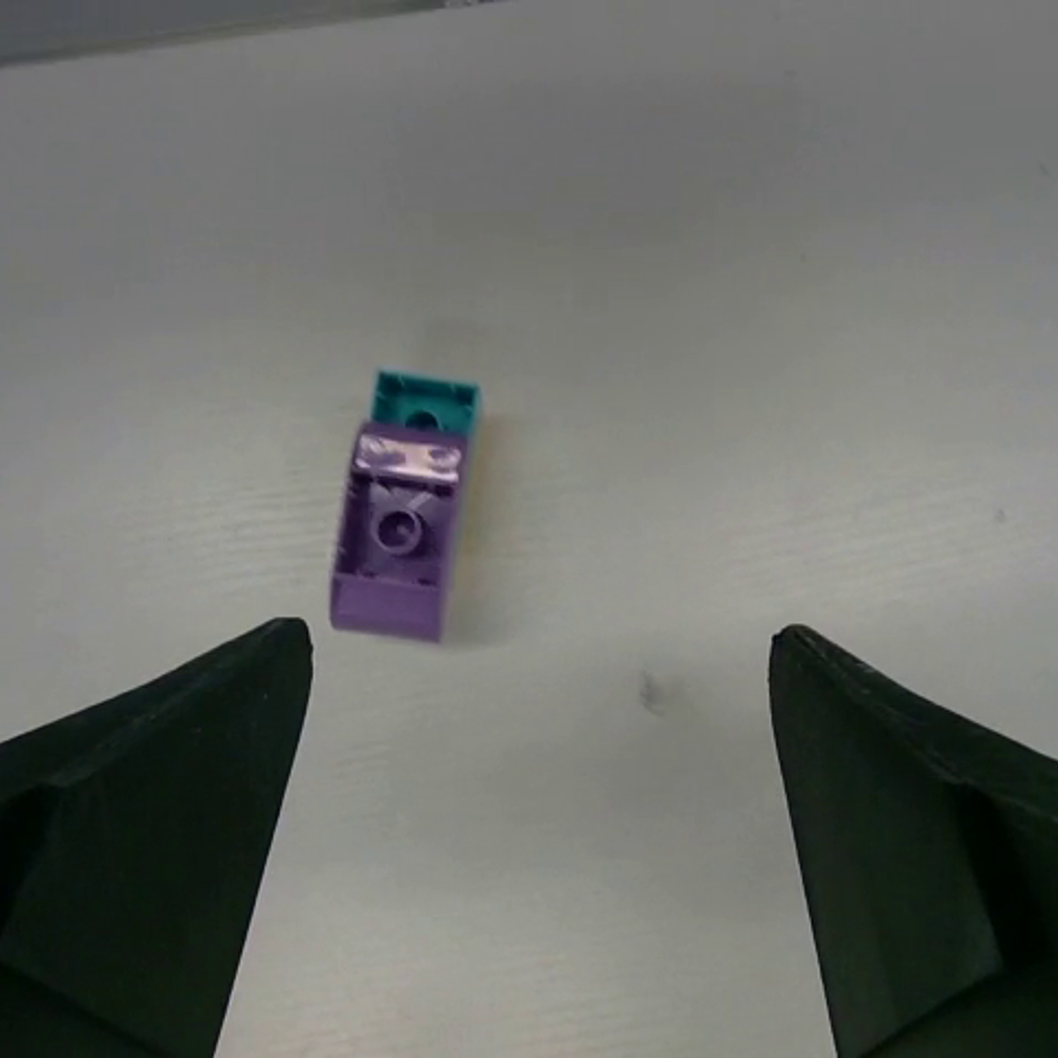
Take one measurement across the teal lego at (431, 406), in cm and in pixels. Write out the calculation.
Physical size ≈ 3.2 cm
Endpoints: (373, 395), (477, 415)
Size in pixels = √((477 - 373)² + (415 - 395)²) = 106 px
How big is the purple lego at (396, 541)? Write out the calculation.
Physical size ≈ 5.7 cm
Endpoints: (383, 630), (414, 430)
Size in pixels = √((414 - 383)² + (630 - 430)²) = 202 px
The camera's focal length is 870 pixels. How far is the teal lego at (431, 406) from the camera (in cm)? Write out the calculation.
Depth = focal length × physical size / size in pixels = 870 × 3.2 / 106 = 26.3 cm
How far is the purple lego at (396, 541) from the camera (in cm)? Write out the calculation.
Depth = focal length × physical size / size in pixels = 870 × 5.7 / 202 = 24.5 cm
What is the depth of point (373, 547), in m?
0.244
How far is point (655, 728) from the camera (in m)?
0.302
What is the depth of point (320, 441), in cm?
30.0
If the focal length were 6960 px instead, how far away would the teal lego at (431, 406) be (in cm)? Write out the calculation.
Depth = focal length × physical size / size in pixels = 6960 × 3.2 / 106 = 210.1 cm
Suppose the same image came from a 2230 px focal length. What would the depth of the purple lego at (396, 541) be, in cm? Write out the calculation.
Depth = focal length × physical size / size in pixels = 2230 × 5.7 / 202 = 62.9 cm
